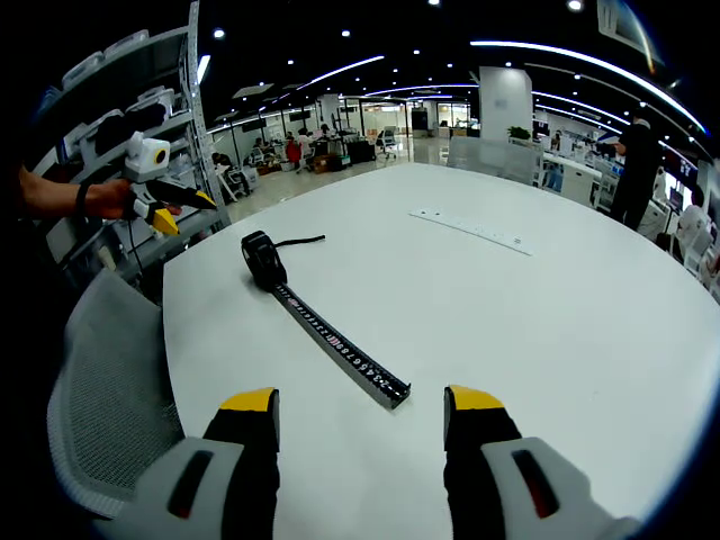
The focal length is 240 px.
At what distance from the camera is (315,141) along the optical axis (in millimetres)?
4649

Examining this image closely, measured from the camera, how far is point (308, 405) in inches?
8.34

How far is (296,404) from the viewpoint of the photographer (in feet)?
0.699

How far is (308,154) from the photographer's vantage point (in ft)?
16.074

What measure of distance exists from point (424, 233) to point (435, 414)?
1.190ft

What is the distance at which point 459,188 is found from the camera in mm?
716

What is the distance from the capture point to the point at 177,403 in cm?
20.1

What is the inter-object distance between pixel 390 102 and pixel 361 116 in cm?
98.3

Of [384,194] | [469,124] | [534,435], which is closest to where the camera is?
[534,435]

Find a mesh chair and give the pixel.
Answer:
(101, 384)

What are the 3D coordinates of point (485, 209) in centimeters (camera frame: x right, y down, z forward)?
(32.4, -18.2, 56.1)

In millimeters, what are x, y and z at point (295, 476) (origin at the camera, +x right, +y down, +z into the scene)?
(-61, 177, 150)

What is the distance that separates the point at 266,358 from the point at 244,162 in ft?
21.237

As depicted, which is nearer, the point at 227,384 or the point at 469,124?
the point at 227,384

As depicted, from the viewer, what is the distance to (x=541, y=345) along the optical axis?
8.93 inches

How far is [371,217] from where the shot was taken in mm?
560

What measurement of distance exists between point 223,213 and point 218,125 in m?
6.010

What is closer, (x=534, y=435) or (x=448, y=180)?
(x=534, y=435)
